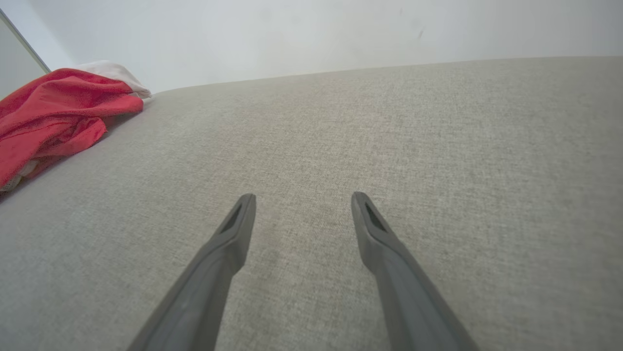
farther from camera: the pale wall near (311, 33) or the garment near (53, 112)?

pale wall

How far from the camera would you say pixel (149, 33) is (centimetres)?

60.8

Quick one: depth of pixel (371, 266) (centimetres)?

8.5

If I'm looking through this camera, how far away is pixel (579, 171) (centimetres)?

10.8

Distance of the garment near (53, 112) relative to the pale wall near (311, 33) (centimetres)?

42.5

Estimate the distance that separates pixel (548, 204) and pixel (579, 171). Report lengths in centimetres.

2.9

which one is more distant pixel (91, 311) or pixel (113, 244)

pixel (113, 244)

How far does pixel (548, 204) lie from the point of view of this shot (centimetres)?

10.1

